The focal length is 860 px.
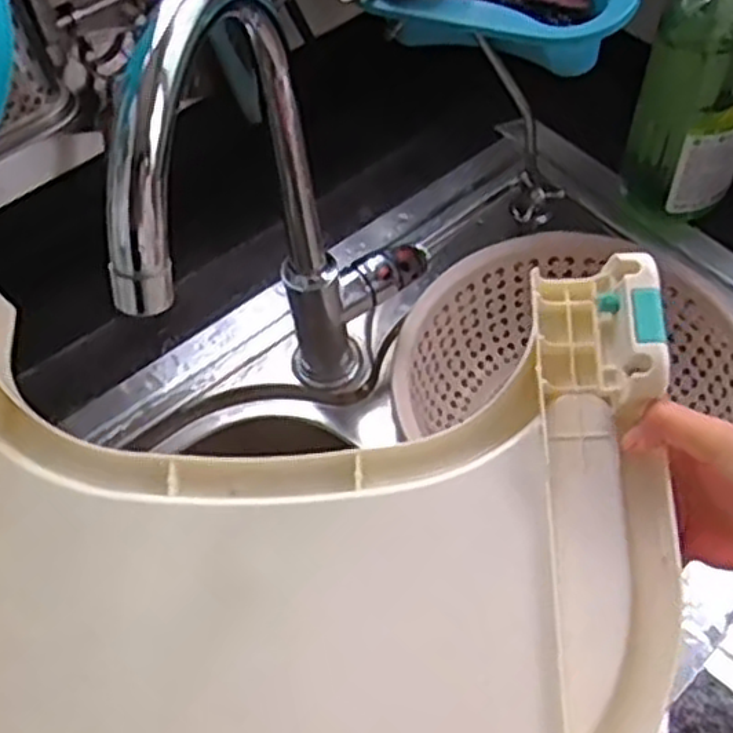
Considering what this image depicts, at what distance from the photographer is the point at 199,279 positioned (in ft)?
2.536

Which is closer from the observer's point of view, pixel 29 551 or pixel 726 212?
pixel 29 551

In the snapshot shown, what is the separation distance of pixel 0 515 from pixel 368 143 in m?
0.554

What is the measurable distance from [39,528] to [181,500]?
7.5cm

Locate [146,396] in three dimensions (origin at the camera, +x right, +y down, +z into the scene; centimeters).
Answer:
(-17.2, 2.3, 70.2)

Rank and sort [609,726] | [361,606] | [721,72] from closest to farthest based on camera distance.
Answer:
[609,726] → [361,606] → [721,72]

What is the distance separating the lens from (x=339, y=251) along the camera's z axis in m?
0.784

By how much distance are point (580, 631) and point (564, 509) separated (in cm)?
6.0

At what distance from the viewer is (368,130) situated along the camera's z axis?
879 millimetres

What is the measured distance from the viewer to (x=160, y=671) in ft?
1.506

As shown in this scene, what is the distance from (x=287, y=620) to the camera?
457 mm

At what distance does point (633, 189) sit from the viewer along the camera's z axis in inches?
31.31

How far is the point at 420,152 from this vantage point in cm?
84.0

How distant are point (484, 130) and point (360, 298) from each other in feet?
0.990

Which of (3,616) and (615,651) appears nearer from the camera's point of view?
(615,651)

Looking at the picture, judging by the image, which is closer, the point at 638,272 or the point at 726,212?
the point at 638,272

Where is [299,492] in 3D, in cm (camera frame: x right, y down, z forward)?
(-3.4, 6.7, 46.7)

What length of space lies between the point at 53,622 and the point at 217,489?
0.106 m

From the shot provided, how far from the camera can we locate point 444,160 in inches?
33.56

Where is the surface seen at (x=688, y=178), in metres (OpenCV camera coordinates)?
(0.282, -0.164, 0.720)

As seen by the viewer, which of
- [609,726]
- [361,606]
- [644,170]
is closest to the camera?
[609,726]

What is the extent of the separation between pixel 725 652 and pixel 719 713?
0.127 ft

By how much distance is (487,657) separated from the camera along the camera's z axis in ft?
1.416
